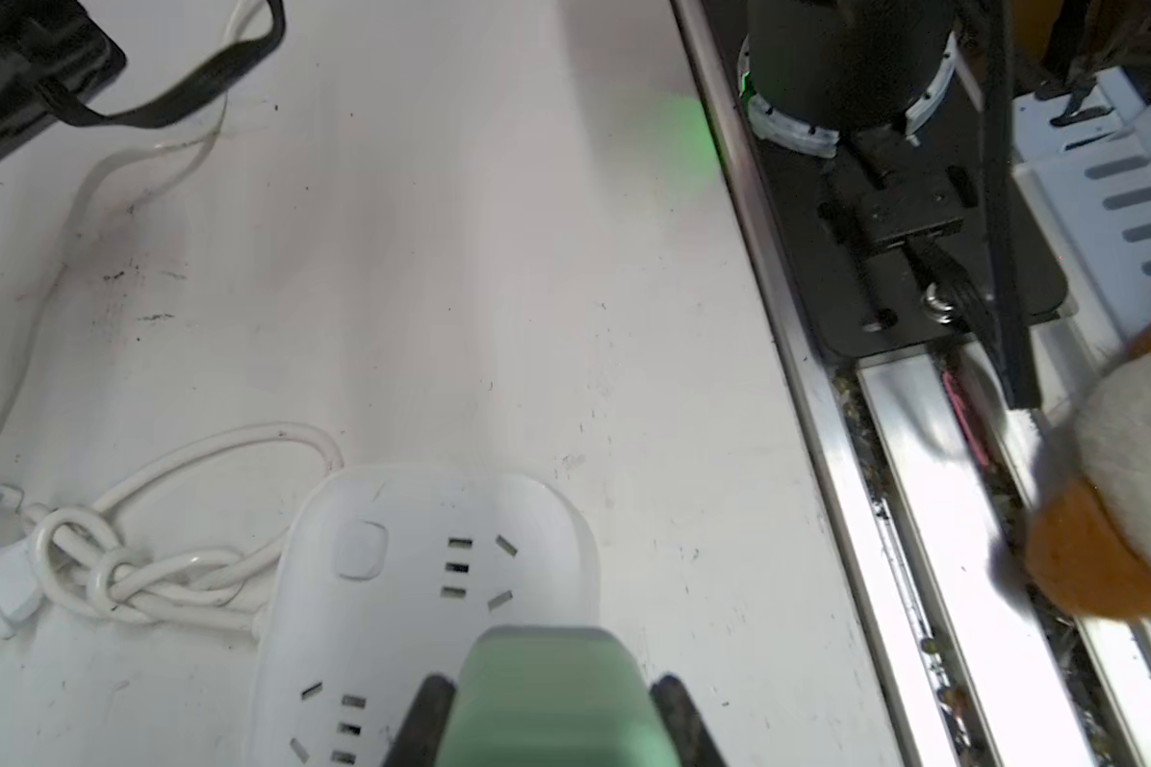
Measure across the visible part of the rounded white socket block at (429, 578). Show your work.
True span ≈ 11.0 cm
Edge pixels: (245, 741), (540, 481)
Span in the image = √((540 - 245)² + (741 - 481)²) = 393 px
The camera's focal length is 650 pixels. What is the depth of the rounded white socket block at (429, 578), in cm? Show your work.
Distance = focal length · true span / span in the image = 650 · 11.0 / 393 = 18.2 cm
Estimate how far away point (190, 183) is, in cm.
32.8
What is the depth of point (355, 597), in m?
0.192
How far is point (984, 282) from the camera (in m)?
0.192
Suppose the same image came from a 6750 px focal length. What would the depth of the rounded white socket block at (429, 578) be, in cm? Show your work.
Distance = focal length · true span / span in the image = 6750 · 11.0 / 393 = 188.9 cm
